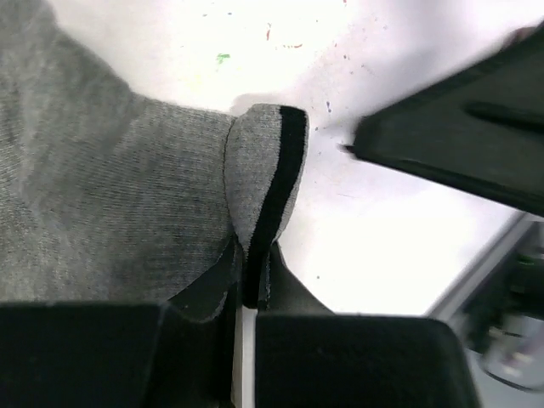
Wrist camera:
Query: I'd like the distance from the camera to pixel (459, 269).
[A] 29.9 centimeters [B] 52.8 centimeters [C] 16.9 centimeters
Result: [A] 29.9 centimeters
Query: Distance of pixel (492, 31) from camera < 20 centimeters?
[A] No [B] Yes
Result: [A] No
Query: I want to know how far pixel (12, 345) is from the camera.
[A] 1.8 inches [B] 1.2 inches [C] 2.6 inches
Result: [B] 1.2 inches
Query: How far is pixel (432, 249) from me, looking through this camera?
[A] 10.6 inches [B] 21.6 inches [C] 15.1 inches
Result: [A] 10.6 inches
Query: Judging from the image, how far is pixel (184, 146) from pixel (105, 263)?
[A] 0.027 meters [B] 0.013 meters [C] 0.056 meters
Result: [C] 0.056 meters
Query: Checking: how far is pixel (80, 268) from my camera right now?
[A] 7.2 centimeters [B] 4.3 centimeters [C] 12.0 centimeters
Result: [C] 12.0 centimeters
